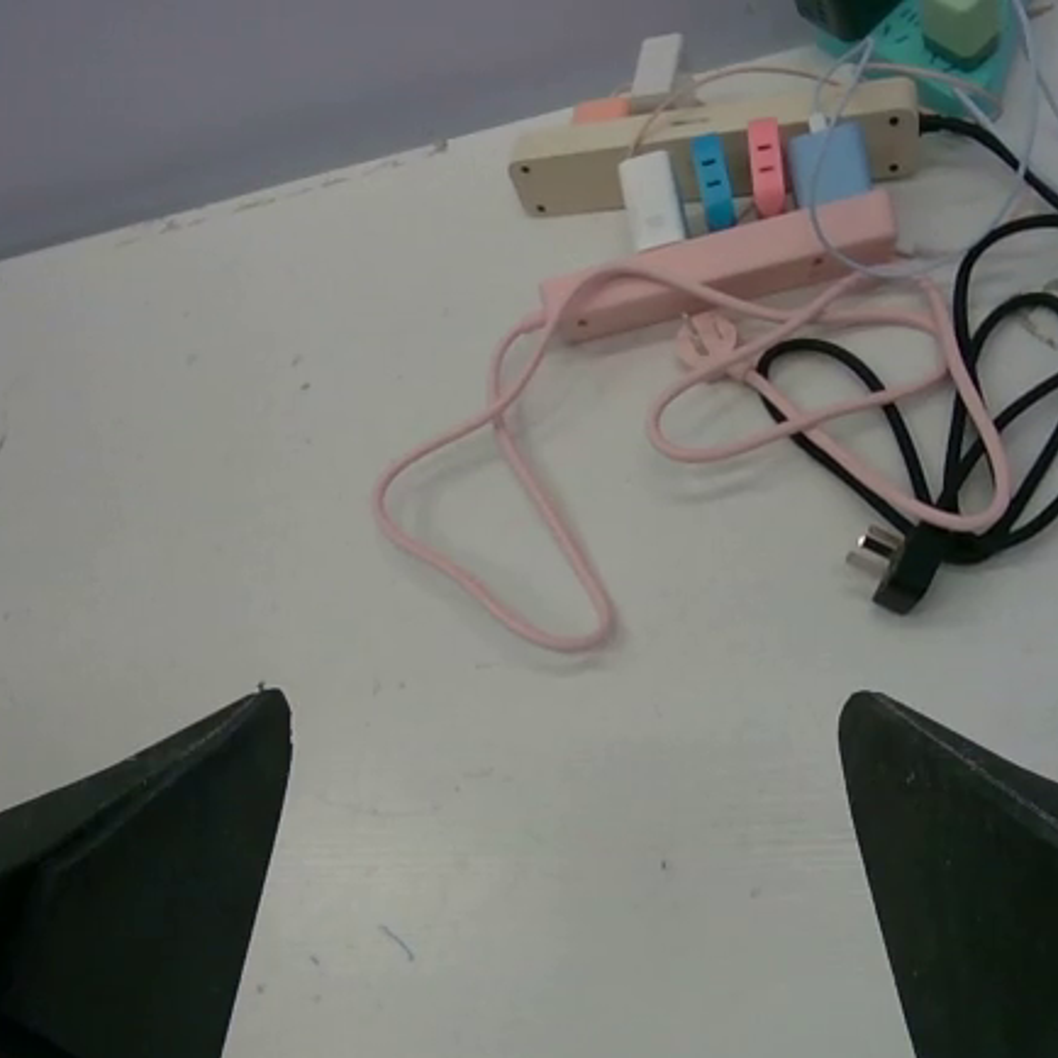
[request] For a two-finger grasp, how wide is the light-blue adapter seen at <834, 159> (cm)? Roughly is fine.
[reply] Maybe 4 cm.
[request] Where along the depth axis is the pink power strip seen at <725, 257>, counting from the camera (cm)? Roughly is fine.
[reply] The camera is 53 cm from the pink power strip seen at <725, 257>.
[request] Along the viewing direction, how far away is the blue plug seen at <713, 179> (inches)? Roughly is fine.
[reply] Maybe 21 in.
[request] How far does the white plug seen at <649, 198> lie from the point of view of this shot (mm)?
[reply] I'd say 543 mm.
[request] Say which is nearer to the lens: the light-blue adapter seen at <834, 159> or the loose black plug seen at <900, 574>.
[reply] The loose black plug is the nearer one.
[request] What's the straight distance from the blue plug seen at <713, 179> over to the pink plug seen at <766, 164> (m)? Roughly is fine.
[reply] It's about 0.03 m.
